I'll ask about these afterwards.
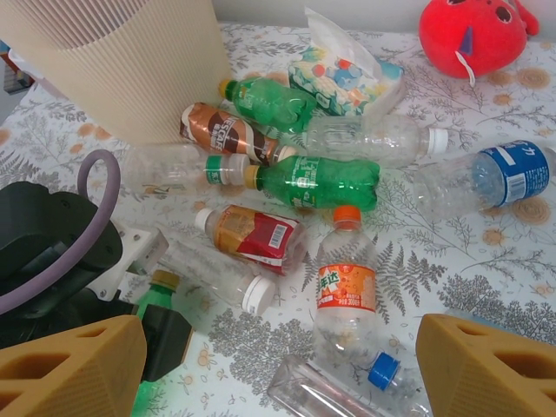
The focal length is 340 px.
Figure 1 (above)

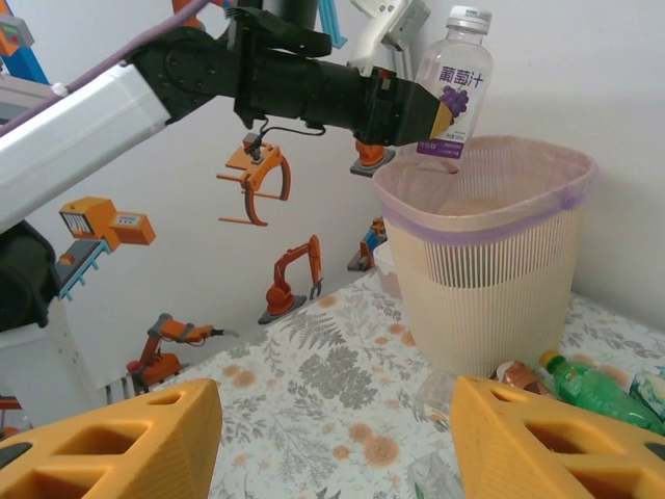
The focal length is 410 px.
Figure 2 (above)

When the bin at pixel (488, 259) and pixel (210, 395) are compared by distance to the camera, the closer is pixel (210, 395).
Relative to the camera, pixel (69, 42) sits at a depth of 588 millimeters.
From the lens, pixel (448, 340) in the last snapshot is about 565 millimeters away.
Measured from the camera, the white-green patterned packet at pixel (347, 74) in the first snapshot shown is 441 millimeters away.
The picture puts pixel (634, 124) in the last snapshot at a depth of 582 millimeters.
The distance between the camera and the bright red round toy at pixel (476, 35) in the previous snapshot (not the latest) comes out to 401 millimeters.
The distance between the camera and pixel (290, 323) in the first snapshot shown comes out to 375 millimeters.
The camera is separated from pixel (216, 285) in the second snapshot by 835 millimeters.
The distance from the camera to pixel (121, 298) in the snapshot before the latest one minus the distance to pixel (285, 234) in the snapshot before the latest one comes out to 68 millimeters.
